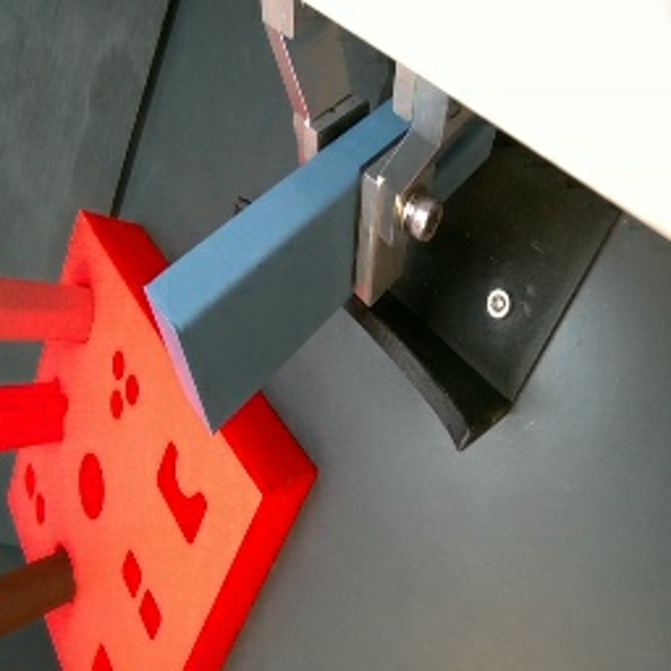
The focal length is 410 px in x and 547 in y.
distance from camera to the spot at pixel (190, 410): 23 centimetres
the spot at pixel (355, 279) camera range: 15 centimetres
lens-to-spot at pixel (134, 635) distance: 26 centimetres
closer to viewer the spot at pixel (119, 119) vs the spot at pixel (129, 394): The spot at pixel (129, 394)
